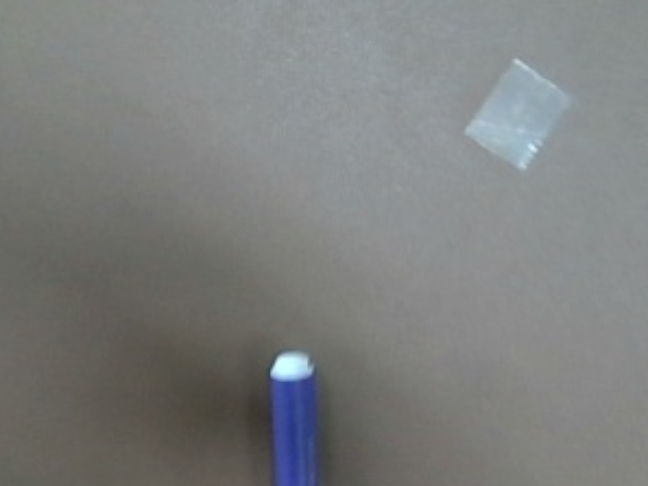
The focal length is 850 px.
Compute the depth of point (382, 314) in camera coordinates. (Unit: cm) 30.2 cm
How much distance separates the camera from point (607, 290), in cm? 30.3 cm
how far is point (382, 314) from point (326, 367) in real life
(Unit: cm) 2.8 cm
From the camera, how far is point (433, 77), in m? 0.294 m
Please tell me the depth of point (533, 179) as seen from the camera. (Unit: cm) 29.9 cm
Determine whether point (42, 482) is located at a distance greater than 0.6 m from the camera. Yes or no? no
